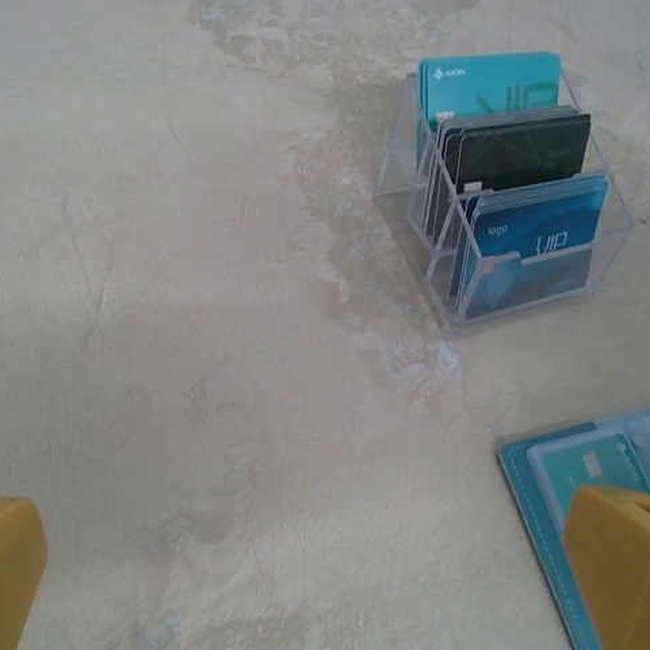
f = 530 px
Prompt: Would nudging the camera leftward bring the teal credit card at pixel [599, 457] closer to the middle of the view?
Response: No

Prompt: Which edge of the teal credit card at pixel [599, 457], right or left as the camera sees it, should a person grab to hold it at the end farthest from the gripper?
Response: Right

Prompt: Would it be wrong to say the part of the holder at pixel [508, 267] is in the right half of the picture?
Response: No

